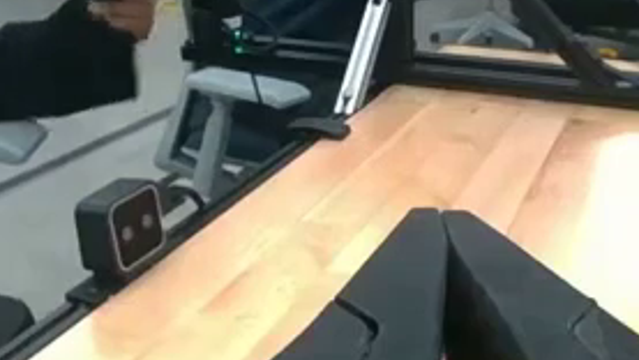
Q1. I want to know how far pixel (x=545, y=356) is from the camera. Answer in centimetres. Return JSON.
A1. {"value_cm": 6.4}

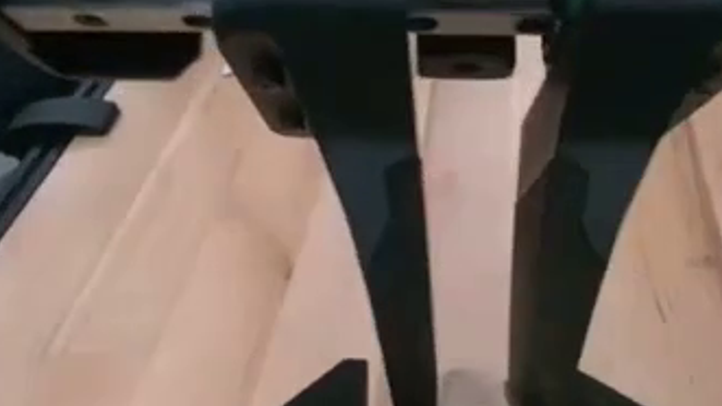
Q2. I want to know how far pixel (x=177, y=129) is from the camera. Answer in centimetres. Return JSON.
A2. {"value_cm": 40.3}

